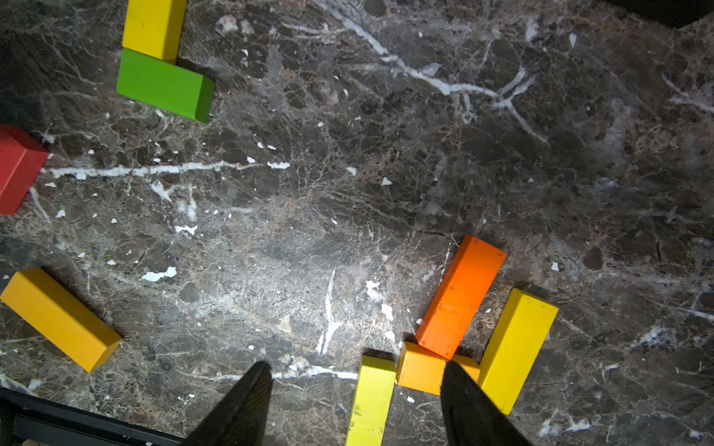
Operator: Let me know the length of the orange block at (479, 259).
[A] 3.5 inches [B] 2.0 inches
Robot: A
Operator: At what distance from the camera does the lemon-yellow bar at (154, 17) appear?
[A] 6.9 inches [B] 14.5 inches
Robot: A
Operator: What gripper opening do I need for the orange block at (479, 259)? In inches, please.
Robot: 1.3 inches.
